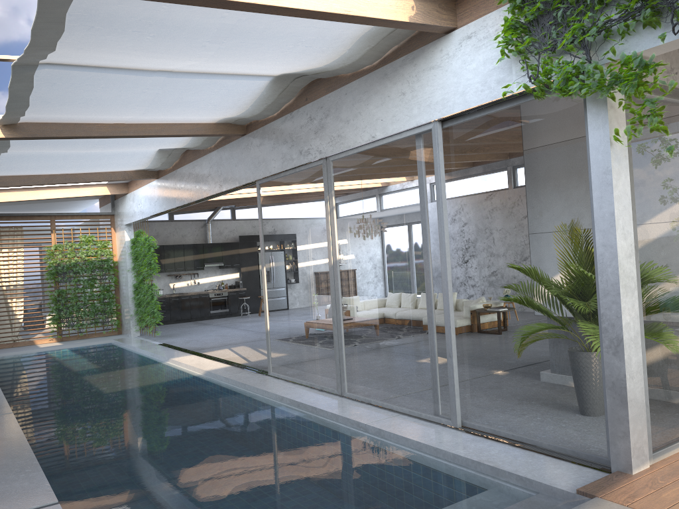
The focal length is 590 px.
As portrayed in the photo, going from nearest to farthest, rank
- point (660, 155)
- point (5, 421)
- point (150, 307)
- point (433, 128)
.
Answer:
point (660, 155)
point (433, 128)
point (5, 421)
point (150, 307)

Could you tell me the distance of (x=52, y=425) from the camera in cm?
646

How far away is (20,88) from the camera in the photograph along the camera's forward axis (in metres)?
5.58

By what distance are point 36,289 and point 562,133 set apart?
62.6 feet

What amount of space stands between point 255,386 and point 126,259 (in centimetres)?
814

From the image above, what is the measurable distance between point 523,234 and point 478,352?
113 cm

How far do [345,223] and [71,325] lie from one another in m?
10.4

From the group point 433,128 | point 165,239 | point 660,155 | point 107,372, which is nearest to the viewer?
point 660,155

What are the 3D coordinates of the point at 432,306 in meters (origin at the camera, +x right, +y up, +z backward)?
(0.85, -0.48, -5.39)

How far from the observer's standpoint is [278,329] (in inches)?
312

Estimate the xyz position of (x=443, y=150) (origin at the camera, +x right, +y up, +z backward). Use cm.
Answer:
(93, 93, -529)

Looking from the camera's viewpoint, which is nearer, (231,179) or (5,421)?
(5,421)

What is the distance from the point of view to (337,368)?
22.1 ft

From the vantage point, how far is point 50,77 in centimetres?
557

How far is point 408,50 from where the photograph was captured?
549 cm

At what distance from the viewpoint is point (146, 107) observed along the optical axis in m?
6.67

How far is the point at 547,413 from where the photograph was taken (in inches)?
177

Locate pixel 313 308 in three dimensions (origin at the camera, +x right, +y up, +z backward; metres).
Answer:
(-0.32, -0.66, -7.14)

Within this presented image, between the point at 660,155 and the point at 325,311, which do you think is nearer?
the point at 660,155

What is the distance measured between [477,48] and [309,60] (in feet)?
5.42

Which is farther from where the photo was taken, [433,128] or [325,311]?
[325,311]

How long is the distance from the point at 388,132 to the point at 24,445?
4558 millimetres

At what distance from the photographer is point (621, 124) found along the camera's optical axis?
3.96 meters
